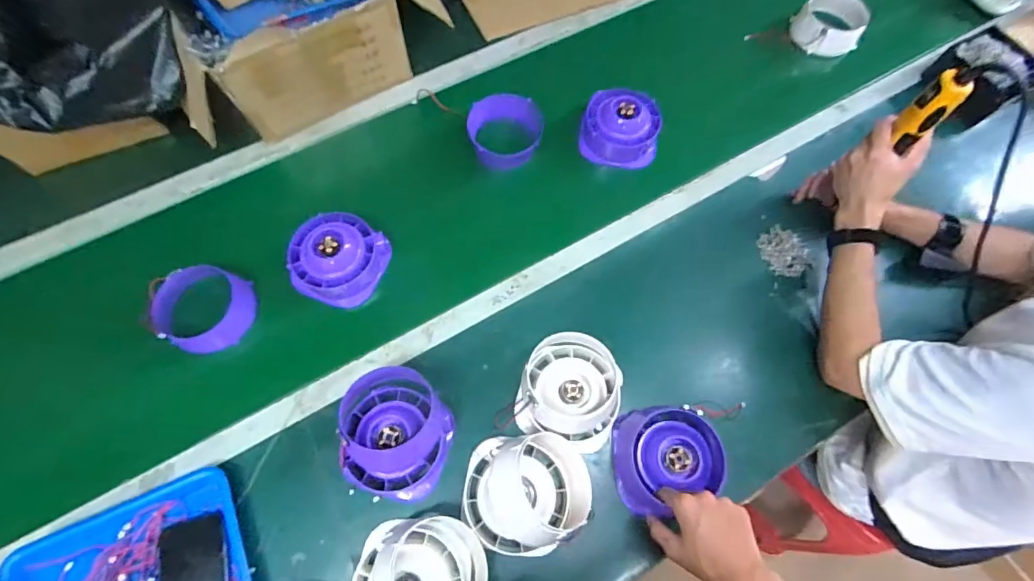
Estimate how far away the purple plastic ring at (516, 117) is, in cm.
79.1
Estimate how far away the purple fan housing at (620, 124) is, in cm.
82.4
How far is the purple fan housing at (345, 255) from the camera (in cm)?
73.0
